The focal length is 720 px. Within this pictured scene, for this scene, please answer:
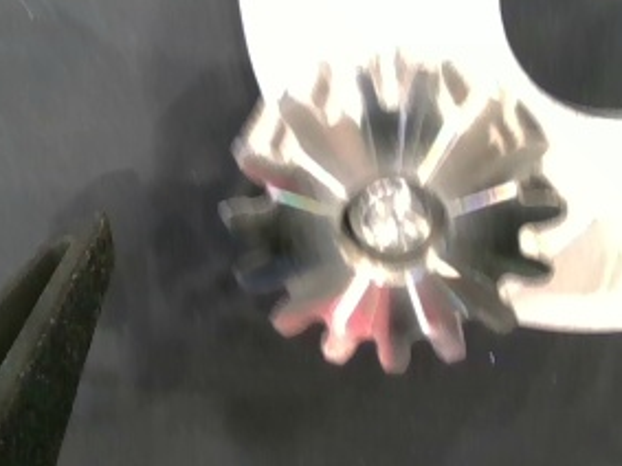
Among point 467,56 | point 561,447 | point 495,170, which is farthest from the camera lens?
point 561,447

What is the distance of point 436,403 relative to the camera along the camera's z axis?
16.8cm

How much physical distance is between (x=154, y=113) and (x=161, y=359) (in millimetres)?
59

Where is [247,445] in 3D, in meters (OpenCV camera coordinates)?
(-0.016, 0.053, 0.176)

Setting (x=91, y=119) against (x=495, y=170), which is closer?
(x=495, y=170)

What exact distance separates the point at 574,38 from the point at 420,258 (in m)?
0.057

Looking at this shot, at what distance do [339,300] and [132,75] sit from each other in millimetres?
65

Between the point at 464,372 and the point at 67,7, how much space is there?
113 mm

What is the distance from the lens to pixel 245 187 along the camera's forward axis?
5.80 inches

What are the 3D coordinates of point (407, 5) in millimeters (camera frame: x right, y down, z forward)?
(17, -39, 123)

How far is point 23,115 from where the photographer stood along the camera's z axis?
0.469 ft

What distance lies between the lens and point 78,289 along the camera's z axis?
11.2cm

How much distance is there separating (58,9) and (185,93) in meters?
0.027

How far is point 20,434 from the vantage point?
0.087 m

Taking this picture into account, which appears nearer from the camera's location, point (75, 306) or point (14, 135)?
point (75, 306)

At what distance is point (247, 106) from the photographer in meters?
0.140

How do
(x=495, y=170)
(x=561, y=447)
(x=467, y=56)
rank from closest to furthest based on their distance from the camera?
(x=495, y=170) < (x=467, y=56) < (x=561, y=447)

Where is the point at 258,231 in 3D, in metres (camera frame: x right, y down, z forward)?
(-0.008, 0.000, 0.105)

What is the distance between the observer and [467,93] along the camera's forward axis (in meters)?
0.097

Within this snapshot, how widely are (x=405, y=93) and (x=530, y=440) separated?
0.109 m

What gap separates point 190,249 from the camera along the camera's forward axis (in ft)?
0.506

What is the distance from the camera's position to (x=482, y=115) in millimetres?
98

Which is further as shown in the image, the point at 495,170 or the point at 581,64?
the point at 581,64
